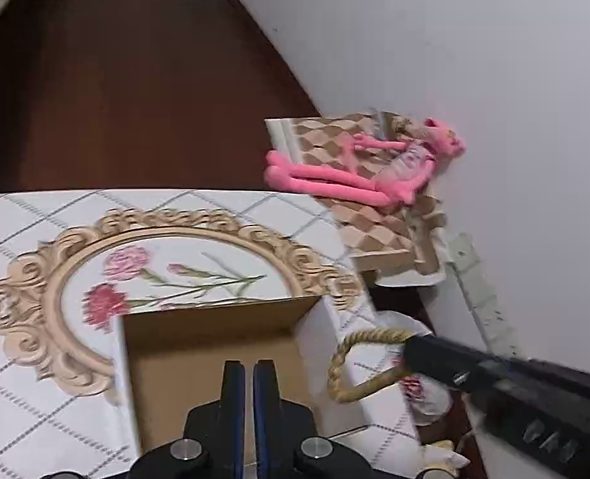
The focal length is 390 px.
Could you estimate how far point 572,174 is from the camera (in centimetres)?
63.5

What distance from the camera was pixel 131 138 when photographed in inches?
42.29

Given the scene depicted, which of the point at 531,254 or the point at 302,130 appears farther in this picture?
the point at 302,130

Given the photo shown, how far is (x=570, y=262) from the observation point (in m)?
0.650

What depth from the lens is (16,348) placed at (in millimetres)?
259

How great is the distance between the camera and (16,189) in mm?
813

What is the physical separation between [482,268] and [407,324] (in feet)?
0.732

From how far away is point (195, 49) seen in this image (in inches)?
60.82

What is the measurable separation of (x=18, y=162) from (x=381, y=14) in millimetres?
1141

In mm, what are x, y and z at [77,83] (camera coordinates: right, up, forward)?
(-731, 562, 1132)

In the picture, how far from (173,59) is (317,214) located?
1273mm

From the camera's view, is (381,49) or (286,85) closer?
(381,49)

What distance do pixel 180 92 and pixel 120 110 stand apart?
0.257 metres

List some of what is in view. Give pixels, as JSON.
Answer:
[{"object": "bracelet", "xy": [343, 365]}, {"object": "open cardboard box", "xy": [215, 353]}]

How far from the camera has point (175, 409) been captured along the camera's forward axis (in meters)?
0.290

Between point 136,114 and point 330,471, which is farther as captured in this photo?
point 136,114

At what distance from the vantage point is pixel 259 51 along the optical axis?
1720 millimetres

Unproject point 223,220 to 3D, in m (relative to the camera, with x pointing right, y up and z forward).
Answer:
(-0.079, 0.022, 0.432)
